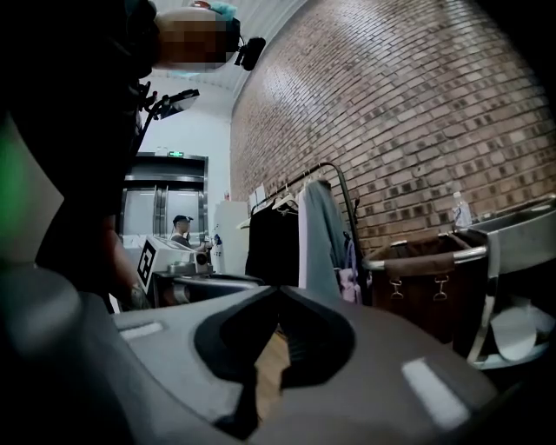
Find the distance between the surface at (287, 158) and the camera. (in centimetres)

about 121.5 centimetres

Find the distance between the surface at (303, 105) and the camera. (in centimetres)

about 99.1 centimetres

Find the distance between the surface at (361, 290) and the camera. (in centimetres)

about 46.0 centimetres

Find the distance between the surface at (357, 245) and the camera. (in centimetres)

about 51.1 centimetres

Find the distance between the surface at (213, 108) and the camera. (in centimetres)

about 279.0 centimetres

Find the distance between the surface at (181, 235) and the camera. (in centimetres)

about 158.8 centimetres

